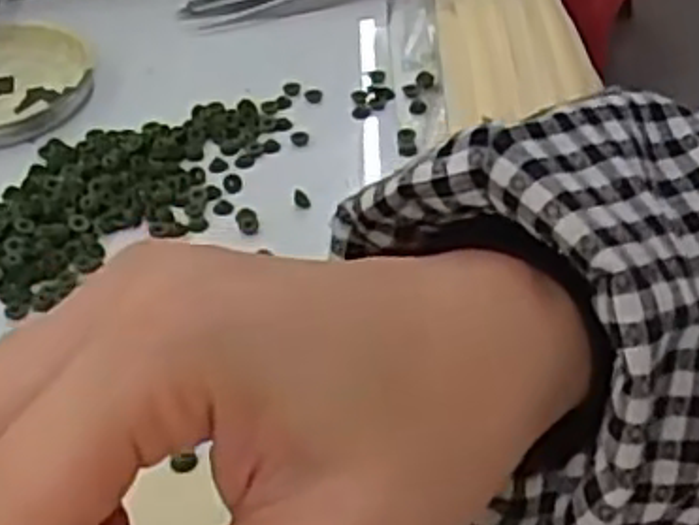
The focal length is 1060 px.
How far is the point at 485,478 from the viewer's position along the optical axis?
198 millimetres

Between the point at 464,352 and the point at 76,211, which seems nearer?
the point at 464,352

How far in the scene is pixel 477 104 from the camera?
41.8cm

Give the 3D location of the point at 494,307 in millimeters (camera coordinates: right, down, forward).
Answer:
(28, 9, 206)

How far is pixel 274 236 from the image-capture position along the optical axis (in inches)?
14.62

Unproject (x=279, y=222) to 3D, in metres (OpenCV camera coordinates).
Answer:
(-0.025, -0.014, 0.374)

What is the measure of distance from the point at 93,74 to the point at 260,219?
0.12 meters

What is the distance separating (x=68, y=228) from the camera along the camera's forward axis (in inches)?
14.39

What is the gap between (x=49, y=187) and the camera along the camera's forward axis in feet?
1.26

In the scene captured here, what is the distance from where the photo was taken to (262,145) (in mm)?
404

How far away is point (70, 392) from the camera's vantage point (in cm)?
17.4

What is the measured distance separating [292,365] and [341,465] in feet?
0.07

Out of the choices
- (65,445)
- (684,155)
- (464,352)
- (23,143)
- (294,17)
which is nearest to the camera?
(65,445)

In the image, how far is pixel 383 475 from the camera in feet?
0.60

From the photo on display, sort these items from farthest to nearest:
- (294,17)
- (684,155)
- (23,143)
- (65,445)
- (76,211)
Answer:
1. (294,17)
2. (23,143)
3. (76,211)
4. (684,155)
5. (65,445)

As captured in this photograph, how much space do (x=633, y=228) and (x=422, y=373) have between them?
56mm

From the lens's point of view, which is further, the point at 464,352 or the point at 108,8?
the point at 108,8

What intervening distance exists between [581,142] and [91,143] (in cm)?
24.0

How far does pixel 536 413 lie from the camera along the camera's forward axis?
0.20 meters

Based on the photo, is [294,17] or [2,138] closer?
[2,138]

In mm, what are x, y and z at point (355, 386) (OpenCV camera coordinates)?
(1, 21, 179)

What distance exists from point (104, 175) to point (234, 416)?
0.743ft

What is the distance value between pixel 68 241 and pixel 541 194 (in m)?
0.21
